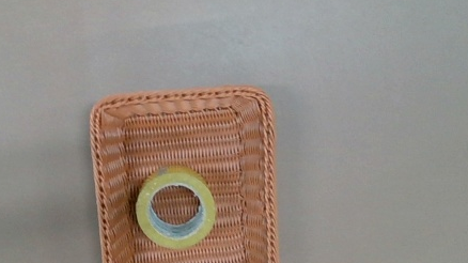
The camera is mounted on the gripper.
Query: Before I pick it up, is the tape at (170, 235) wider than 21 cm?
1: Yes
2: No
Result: 2
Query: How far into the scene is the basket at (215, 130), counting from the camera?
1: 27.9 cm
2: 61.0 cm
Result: 2
